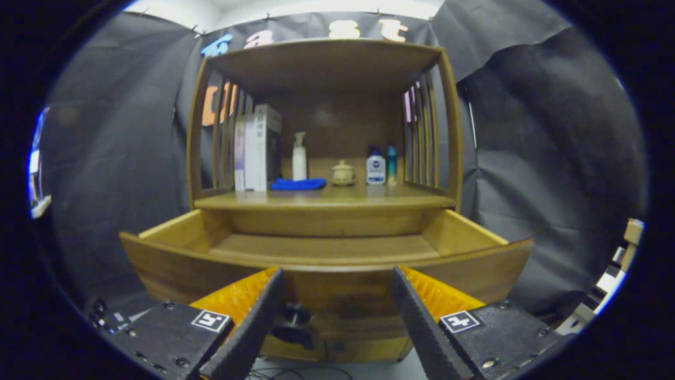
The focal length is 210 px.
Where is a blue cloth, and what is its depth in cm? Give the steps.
Pixel: (311, 183)
Endpoints: (273, 184), (325, 184)
Size in pixels = 325 - 273 = 52 px
Actual size: about 14.8 cm
Distance from the camera = focal length * actual size / size in pixels = 210 * 14.8 / 52 = 59.8 cm
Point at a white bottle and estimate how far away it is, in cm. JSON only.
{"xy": [299, 153], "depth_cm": 64.7}
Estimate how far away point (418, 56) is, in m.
0.350
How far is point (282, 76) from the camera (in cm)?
48.7
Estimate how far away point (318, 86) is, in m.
0.588
